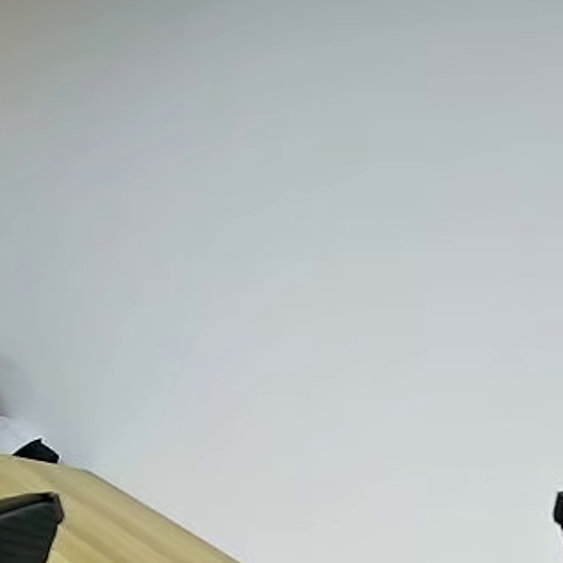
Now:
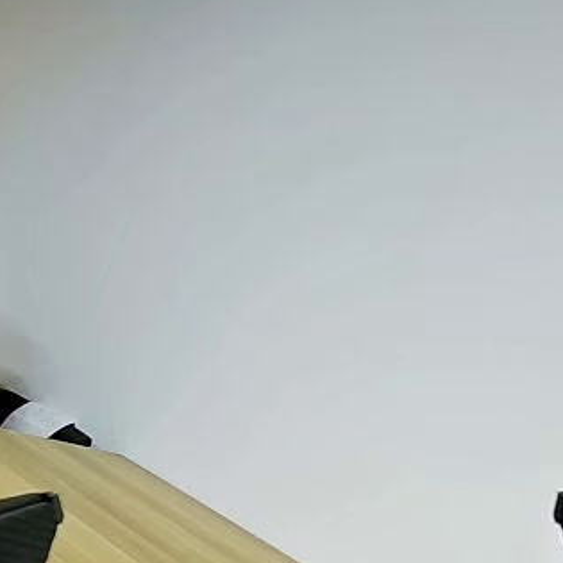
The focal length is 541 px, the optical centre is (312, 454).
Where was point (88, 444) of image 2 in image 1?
[54, 460]
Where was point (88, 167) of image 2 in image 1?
[57, 181]
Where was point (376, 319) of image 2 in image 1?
[342, 339]
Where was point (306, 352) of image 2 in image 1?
[274, 371]
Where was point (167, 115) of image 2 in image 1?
[136, 132]
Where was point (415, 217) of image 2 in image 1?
[379, 241]
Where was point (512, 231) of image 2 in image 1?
[471, 257]
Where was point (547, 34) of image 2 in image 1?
[504, 68]
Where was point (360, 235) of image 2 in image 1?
[326, 257]
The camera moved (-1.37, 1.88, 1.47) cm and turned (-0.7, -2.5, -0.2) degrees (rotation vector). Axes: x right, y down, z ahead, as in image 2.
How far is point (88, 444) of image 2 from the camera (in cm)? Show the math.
Match in image 1: (54, 460)
Lens distortion: small
Without the rotation = (54, 460) rotated by (0.7, 2.5, 0.2) degrees = (82, 452)
Disparity in y = 452 − 444 = 8 px, too small to triangulate
Depth ≈ 119.5 cm
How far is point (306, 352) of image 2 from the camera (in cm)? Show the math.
Match in image 1: (274, 371)
Lens distortion: small
Without the rotation = (274, 371) rotated by (0.7, 2.5, 0.2) degrees = (298, 364)
Disparity in y = 364 − 352 = 12 px
Pixels from centre = 364 − 454 = -90 px
Depth = (focal length × move down − pixels from centre × move ahead) / disparity = (541 × 1.88 − (-90) × 1.47) / 12 = (1017.08 − (-132.3)) / 12 = 1149.38 / 12 = 95.8 cm
